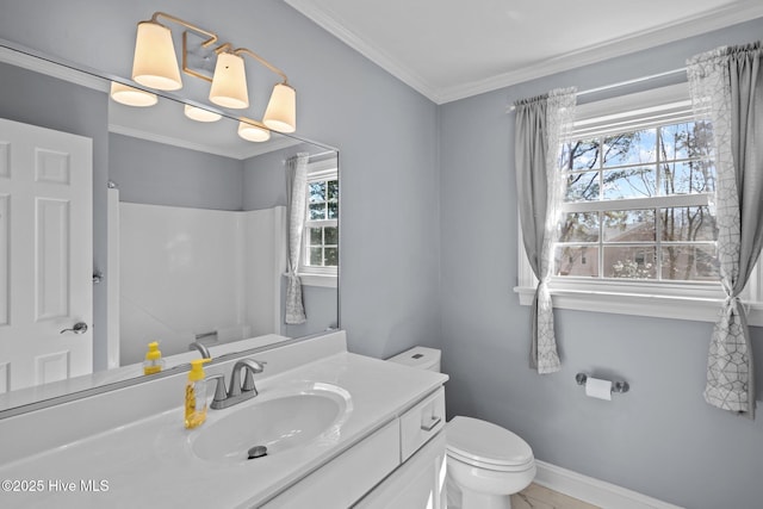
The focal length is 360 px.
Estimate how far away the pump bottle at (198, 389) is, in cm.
97.5
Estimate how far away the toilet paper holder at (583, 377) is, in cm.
188.3
